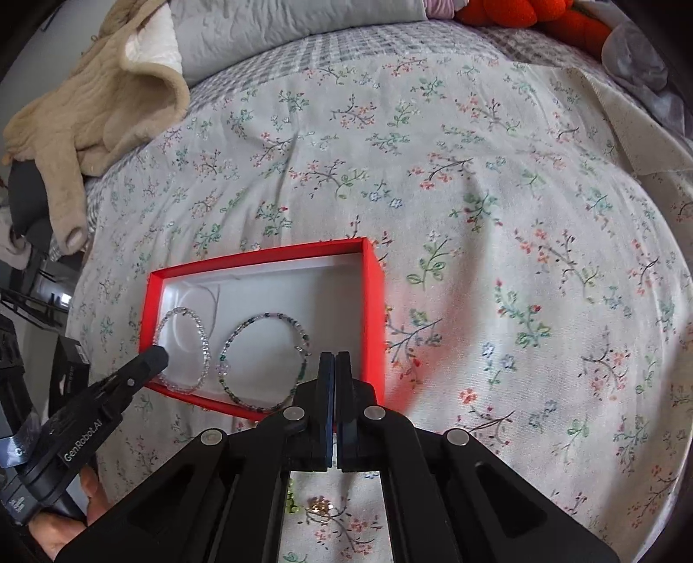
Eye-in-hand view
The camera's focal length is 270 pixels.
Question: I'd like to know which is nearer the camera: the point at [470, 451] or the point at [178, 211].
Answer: The point at [470, 451].

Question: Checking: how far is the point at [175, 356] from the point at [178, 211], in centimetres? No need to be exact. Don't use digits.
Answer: Twenty-three centimetres.

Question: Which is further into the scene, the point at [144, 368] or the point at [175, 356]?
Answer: The point at [175, 356].

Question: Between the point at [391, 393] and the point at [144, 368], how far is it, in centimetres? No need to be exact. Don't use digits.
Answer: Seventeen centimetres.

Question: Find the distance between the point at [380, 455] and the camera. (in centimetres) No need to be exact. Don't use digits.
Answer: Seven centimetres.

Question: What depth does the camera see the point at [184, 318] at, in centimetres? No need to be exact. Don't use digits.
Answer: Eighteen centimetres.

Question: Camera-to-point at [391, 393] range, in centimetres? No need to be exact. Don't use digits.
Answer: Fifteen centimetres.

